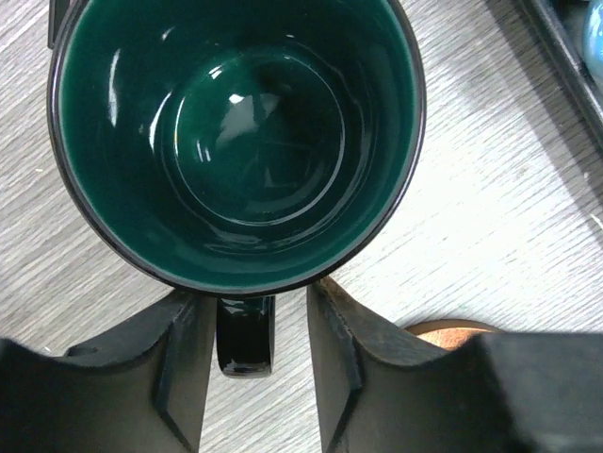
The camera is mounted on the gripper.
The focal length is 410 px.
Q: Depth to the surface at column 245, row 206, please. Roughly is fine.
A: The camera is 14 cm from the surface at column 245, row 206.
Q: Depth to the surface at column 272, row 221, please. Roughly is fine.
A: The camera is 14 cm from the surface at column 272, row 221.
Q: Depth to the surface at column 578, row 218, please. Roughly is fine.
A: The camera is 19 cm from the surface at column 578, row 218.
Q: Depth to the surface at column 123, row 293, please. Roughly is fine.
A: The camera is 19 cm from the surface at column 123, row 293.
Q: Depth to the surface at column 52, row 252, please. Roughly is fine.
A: The camera is 19 cm from the surface at column 52, row 252.
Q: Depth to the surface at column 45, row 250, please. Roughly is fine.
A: The camera is 19 cm from the surface at column 45, row 250.
